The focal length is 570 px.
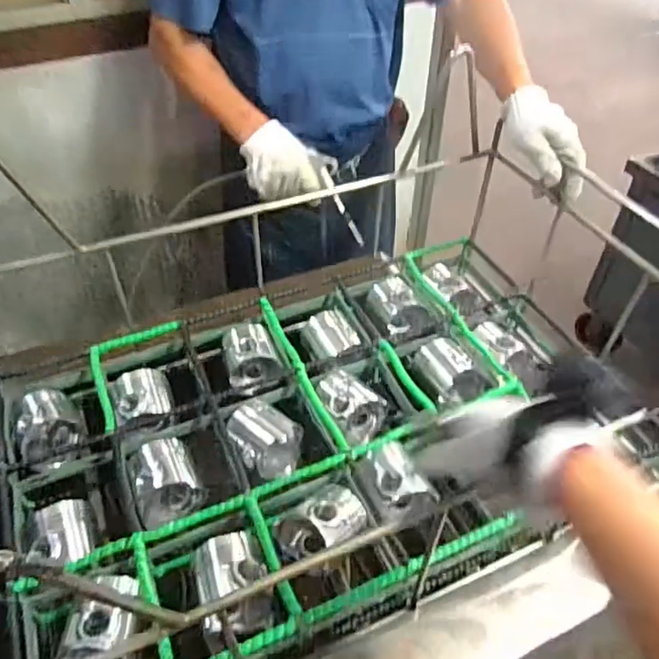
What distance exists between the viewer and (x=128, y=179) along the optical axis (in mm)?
1243

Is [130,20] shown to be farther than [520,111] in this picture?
Yes

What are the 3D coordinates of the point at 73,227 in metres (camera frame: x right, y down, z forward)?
(-0.551, -0.219, 1.237)

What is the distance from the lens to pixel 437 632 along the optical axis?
2.022 feet

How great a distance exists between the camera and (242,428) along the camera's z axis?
2.504ft

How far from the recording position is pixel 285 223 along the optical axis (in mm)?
1179

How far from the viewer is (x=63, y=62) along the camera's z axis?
1060mm

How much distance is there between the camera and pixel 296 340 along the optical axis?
3.059 feet

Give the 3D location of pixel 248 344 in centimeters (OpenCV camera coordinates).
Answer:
(-12.2, 2.2, 86.0)

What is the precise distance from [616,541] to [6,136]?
1162 mm

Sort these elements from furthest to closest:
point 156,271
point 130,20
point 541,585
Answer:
point 156,271 → point 130,20 → point 541,585

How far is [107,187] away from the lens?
122.8 cm

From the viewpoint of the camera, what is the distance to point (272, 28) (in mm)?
929

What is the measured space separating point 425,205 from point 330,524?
1200 mm

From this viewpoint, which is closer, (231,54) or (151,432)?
(151,432)

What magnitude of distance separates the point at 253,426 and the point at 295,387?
0.10 meters

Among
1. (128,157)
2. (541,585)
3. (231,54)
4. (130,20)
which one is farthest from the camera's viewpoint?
(128,157)

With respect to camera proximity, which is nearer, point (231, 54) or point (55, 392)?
point (55, 392)

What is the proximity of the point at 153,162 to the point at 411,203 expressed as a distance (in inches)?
28.35

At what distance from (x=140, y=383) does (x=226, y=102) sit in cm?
47.8

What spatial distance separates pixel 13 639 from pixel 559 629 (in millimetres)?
568

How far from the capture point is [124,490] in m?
0.70

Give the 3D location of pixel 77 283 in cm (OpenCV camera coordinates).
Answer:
(-59.1, -10.7, 134.6)
